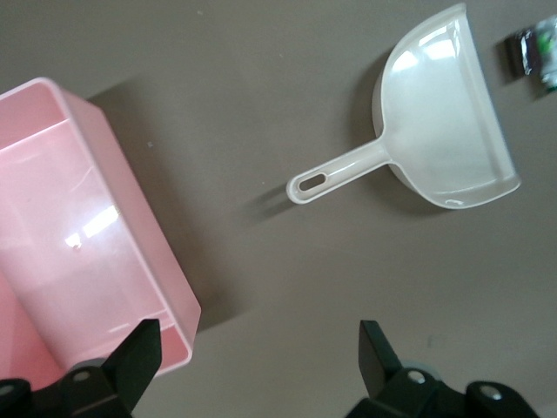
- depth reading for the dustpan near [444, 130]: 0.43 m
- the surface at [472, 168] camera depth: 0.43 m
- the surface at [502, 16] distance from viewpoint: 0.41 m
